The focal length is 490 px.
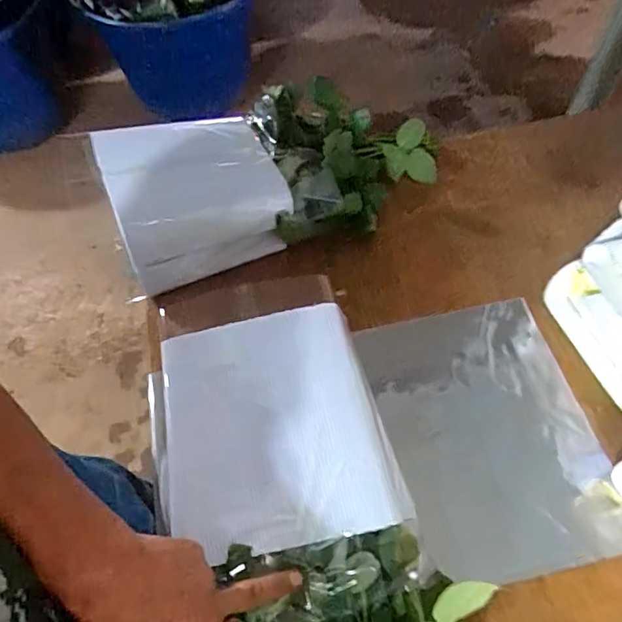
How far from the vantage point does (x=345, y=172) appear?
70.7 centimetres

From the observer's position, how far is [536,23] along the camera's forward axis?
1694 millimetres

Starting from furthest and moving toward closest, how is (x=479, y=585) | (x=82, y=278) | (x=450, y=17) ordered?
(x=82, y=278), (x=450, y=17), (x=479, y=585)

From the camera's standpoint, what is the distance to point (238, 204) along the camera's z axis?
1.938ft

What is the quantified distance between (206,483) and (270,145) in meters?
0.44

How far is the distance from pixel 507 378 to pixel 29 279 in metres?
1.49

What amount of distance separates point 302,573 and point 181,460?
15.3 centimetres

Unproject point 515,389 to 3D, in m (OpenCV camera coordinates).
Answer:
(0.250, 0.096, 0.606)

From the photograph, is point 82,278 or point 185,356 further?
point 82,278

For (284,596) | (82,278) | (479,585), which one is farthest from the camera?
(82,278)

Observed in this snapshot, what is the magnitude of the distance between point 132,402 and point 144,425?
0.09 meters

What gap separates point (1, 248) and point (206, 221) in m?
1.32

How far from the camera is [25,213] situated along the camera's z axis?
5.375 feet

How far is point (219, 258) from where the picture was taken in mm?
671

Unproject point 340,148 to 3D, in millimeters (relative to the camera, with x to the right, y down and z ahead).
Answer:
(43, -232, 708)

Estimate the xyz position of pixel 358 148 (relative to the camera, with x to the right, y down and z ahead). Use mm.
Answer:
(70, -241, 735)

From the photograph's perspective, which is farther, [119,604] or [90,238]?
[90,238]

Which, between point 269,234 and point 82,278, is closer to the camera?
point 269,234

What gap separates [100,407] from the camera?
136.3 cm

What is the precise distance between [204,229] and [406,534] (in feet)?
1.34

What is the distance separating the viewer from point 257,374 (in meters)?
0.47

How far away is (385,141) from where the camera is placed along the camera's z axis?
29.99 inches

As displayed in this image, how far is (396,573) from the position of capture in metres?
0.43
